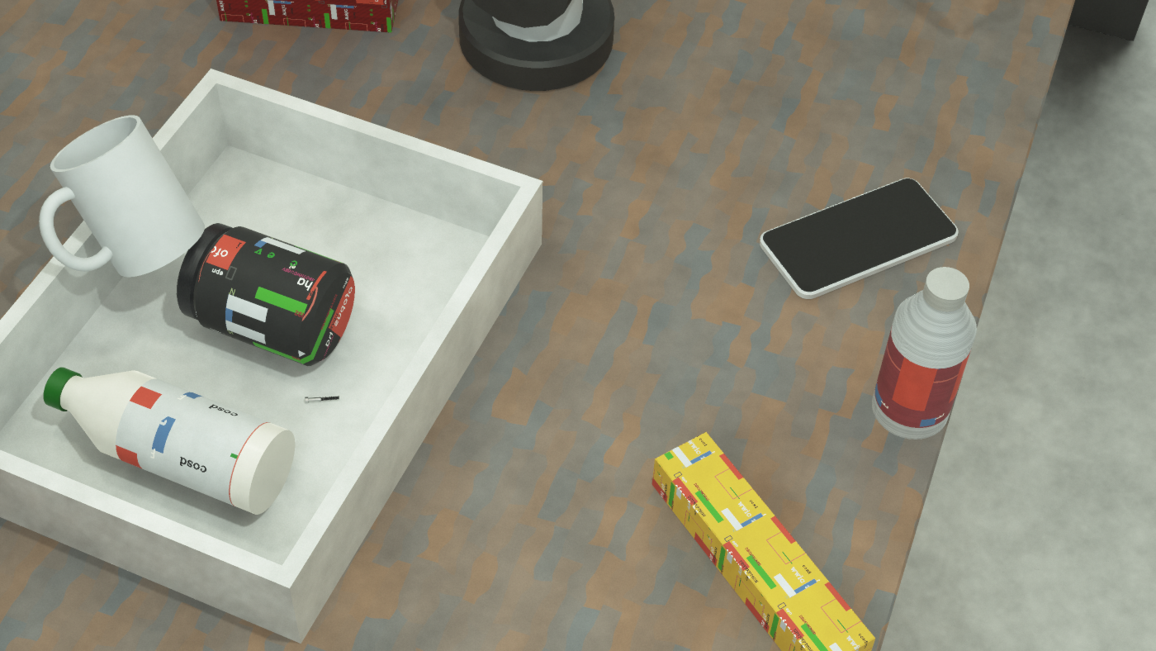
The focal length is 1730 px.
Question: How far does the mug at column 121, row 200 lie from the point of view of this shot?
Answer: 4.1 ft

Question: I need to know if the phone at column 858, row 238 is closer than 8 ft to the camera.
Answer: yep

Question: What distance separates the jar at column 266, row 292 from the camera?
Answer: 4.2 ft

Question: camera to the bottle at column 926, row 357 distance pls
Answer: 4.0 ft

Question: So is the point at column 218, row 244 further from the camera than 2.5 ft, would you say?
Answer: yep

